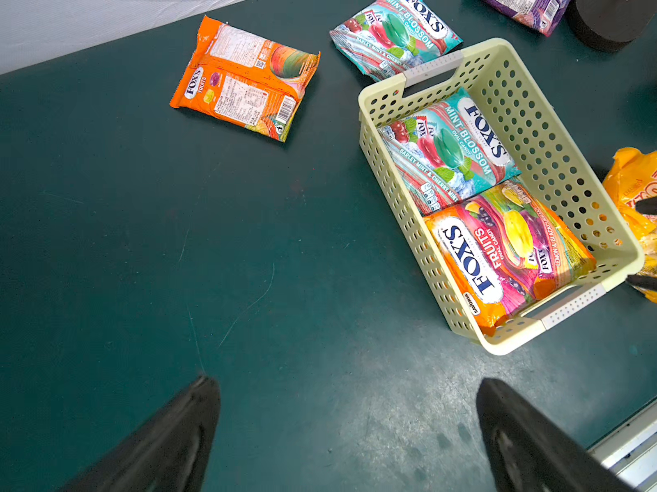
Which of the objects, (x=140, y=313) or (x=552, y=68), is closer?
(x=140, y=313)

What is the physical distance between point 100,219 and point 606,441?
65.7cm

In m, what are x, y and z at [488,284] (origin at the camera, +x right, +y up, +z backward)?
(0.180, -0.040, -0.297)

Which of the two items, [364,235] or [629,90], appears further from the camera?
[629,90]

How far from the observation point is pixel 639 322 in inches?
13.15

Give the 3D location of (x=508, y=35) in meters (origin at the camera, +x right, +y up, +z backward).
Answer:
(0.289, 0.318, -0.414)

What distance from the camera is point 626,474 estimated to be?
0.983ft

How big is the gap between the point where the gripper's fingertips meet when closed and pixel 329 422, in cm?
26.0

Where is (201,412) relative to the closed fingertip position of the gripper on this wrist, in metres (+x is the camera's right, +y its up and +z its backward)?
(-0.047, -0.002, 0.004)

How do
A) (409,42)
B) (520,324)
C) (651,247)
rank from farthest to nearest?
(409,42), (651,247), (520,324)

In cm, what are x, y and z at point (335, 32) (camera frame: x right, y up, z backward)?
(1.1, 29.5, -40.0)

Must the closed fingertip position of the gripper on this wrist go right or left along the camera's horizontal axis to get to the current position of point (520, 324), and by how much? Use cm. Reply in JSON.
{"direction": "right", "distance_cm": 19.1}

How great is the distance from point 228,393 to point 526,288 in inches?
13.89

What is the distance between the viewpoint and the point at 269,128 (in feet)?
1.209

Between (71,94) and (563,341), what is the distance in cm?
71.4

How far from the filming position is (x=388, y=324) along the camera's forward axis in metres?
0.335

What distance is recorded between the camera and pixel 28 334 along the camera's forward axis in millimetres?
336

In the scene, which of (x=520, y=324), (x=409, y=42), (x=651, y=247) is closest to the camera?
(x=520, y=324)

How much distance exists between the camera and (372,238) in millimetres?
354

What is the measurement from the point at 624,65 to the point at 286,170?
1.857 feet

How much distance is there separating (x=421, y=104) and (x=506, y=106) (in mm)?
113

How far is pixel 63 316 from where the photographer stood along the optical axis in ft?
1.112

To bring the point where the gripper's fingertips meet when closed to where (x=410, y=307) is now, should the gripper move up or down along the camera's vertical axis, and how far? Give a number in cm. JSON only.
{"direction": "down", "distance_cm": 2.4}

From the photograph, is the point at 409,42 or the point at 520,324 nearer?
the point at 520,324

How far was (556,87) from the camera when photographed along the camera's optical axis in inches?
15.63

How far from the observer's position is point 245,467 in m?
0.310

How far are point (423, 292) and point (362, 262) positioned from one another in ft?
0.281
